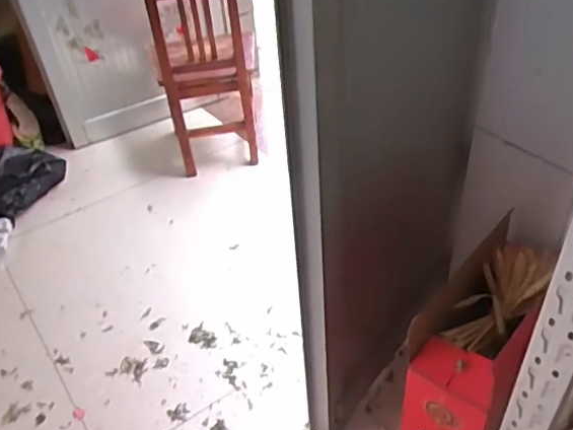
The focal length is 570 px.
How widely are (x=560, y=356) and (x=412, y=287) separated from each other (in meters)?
0.619

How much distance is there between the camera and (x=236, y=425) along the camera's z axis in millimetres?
1102

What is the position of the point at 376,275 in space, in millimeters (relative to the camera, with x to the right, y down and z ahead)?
(157, 105, 973)

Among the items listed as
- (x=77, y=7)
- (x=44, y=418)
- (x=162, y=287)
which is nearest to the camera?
(x=44, y=418)

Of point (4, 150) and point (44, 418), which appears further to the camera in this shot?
point (4, 150)

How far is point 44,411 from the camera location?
1.149m

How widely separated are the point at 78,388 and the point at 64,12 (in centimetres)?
118.9

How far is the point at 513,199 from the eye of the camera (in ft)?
3.962

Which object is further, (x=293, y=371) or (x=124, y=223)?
(x=124, y=223)

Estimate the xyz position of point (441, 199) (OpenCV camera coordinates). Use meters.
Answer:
(0.297, -0.029, 1.073)

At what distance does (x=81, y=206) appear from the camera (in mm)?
1707

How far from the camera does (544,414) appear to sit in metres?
0.571

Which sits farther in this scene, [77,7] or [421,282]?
[77,7]

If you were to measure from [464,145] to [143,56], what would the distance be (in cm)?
135.1

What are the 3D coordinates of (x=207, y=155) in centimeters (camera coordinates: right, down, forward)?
(-24.9, -18.7, 181.1)

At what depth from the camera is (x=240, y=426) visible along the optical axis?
43.24 inches

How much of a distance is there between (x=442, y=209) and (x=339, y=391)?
1.322 ft

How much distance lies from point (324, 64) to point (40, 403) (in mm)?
965

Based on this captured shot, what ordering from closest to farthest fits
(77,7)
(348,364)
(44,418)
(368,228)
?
(368,228) → (348,364) → (44,418) → (77,7)

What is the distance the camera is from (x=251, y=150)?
70.11 inches

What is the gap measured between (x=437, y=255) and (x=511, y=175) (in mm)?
233

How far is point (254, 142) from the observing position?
1772mm

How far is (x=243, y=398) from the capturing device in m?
1.148
